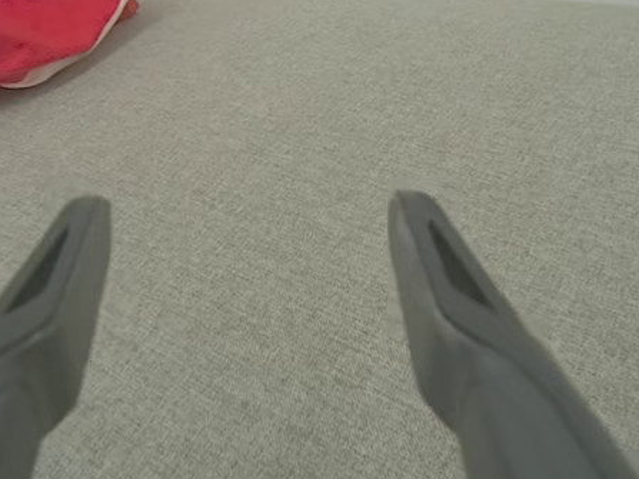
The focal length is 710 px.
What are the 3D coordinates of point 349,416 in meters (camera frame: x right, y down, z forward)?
(0.009, 0.048, 0.192)

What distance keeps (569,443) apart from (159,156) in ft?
0.837

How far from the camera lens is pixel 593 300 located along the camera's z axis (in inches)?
8.08

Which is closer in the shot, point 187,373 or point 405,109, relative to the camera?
point 187,373

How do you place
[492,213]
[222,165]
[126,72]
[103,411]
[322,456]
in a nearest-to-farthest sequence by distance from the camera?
[322,456] < [103,411] < [492,213] < [222,165] < [126,72]

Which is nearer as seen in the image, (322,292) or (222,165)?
(322,292)

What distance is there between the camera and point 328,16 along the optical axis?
1.346 feet

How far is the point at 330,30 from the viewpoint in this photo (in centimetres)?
38.7

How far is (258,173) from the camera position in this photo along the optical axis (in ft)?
0.916

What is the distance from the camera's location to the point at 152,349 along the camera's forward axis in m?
0.221

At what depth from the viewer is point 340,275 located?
0.229 meters

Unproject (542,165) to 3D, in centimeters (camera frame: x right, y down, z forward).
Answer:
(8.2, -2.8, 25.7)

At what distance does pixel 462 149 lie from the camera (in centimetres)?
27.1

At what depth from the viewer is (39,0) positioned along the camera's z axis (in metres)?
0.368

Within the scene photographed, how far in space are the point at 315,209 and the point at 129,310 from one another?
0.249 feet

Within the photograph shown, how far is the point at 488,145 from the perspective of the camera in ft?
0.886

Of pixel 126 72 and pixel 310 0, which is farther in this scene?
pixel 310 0

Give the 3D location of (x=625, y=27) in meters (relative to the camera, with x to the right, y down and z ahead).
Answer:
(0.153, -0.106, 0.347)

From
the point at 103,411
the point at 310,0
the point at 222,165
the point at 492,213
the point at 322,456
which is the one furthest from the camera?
the point at 310,0

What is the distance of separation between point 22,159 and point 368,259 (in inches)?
7.41

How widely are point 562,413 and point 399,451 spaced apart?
0.115 m
